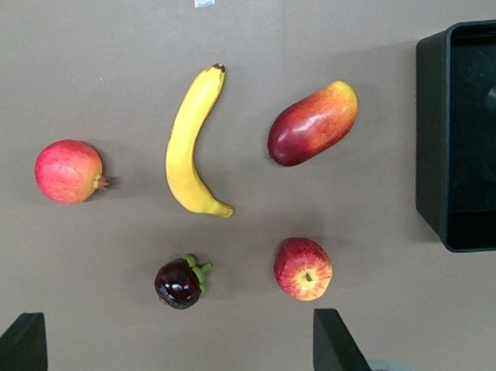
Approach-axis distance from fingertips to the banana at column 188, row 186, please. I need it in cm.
38.8 centimeters.

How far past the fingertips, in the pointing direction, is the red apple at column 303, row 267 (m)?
0.363 meters.

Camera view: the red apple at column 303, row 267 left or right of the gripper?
Right.

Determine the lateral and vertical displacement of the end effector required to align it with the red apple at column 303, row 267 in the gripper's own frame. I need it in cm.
11.8 centimeters right / 10.8 centimeters down.

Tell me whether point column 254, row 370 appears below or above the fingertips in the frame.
Below.

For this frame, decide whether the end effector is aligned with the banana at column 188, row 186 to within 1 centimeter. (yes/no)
No.

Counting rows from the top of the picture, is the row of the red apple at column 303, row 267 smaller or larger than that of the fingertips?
Smaller.

